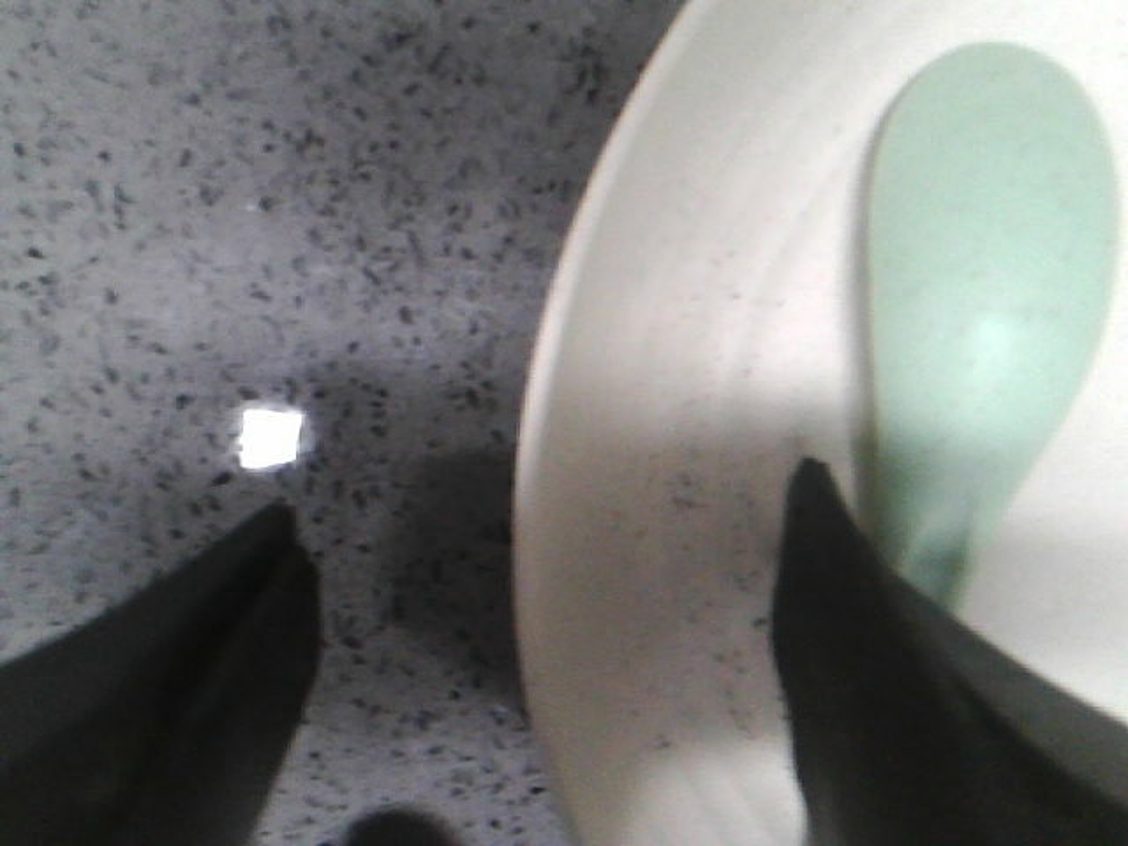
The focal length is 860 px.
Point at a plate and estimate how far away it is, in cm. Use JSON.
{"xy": [698, 356], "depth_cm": 12.9}
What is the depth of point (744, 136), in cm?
11.9
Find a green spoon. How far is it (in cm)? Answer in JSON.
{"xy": [993, 201], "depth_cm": 11.9}
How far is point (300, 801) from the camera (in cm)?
13.9
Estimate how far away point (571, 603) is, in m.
0.124
